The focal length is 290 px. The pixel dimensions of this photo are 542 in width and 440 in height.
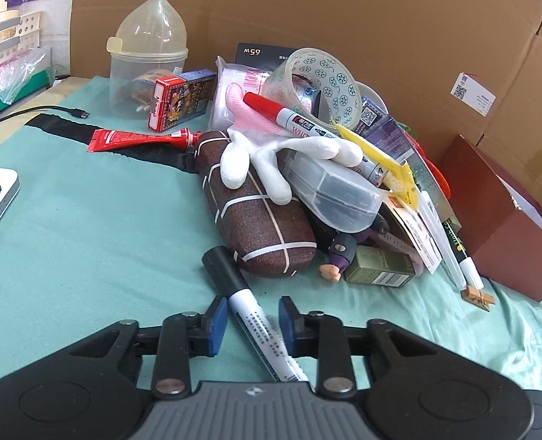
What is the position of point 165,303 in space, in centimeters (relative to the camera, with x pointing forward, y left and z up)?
(14.7, 5.9, -4.7)

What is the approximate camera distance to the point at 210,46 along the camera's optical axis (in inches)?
11.85

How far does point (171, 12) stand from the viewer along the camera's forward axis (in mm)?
227

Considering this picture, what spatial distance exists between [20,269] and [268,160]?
18.1cm

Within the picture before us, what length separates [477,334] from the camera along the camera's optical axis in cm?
21.2

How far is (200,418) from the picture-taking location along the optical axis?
0.046m

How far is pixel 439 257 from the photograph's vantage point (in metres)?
0.218

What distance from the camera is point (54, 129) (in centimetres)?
22.3

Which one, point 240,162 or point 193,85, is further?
point 193,85

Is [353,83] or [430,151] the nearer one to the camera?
[353,83]

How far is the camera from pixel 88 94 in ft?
0.960

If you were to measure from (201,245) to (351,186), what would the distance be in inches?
4.08

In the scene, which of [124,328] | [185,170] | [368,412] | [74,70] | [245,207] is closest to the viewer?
[368,412]

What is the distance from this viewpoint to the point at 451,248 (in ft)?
0.930

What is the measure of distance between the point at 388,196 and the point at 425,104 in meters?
0.225

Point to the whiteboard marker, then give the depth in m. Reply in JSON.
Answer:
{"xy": [248, 302], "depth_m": 0.143}

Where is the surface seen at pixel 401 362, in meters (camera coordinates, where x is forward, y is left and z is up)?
(0.065, -0.037, -0.038)

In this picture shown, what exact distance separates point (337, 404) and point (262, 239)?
120 mm
